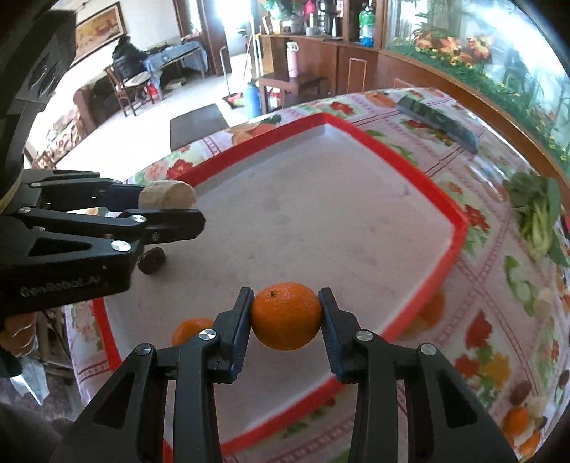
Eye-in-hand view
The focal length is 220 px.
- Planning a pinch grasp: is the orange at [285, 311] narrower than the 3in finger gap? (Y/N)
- Y
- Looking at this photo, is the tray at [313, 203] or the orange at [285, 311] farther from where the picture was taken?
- The tray
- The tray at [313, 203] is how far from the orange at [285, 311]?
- 0.118m
